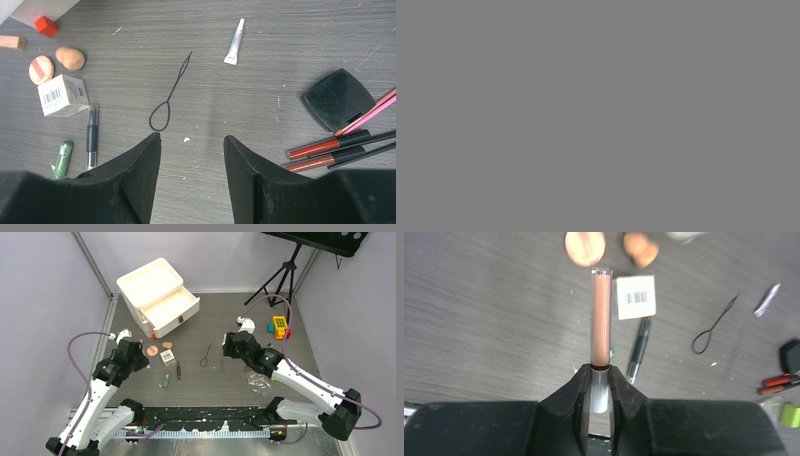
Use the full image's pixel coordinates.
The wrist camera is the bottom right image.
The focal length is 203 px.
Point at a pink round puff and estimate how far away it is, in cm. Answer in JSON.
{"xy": [585, 248], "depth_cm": 28.8}
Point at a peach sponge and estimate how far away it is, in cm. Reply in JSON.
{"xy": [641, 249], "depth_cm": 29.1}
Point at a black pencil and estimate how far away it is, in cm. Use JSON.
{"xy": [639, 349], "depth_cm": 34.1}
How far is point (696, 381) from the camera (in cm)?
40.3
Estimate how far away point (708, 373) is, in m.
0.409
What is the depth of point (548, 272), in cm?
29.0
